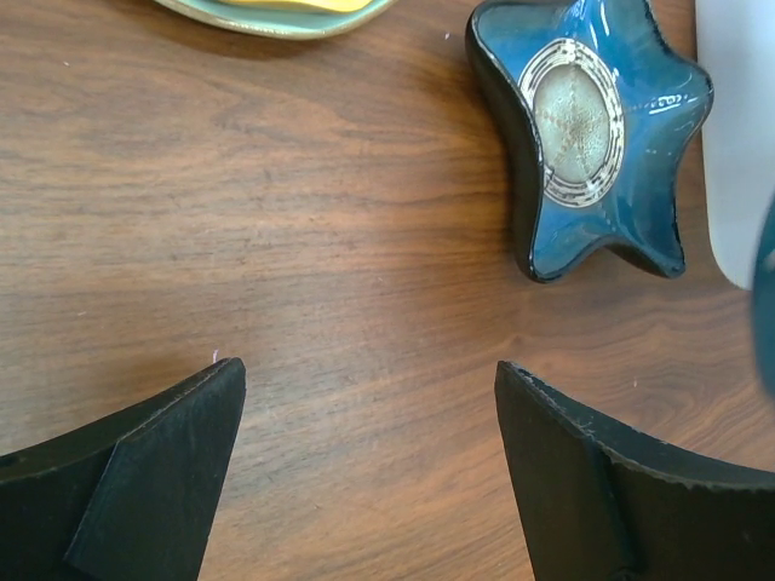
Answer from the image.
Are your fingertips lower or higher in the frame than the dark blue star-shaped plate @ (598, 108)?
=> lower
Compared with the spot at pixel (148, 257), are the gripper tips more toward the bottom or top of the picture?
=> bottom
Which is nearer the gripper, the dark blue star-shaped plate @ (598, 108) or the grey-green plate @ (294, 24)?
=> the grey-green plate
